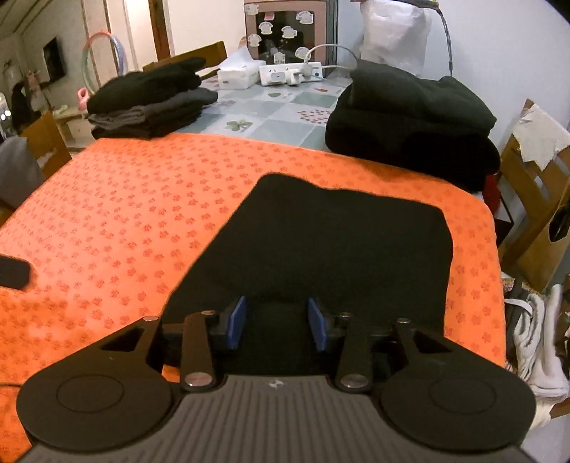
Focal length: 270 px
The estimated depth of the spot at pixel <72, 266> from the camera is 25 centimeters.
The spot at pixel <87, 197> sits 35 centimeters from the camera.
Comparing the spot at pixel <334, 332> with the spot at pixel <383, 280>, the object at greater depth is the spot at pixel <383, 280>.
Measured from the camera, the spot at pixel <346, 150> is 37 centimeters away.
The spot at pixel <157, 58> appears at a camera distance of 224 centimeters.
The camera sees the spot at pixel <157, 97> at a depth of 42 centimeters.
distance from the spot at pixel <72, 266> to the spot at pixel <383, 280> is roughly 33 centimeters
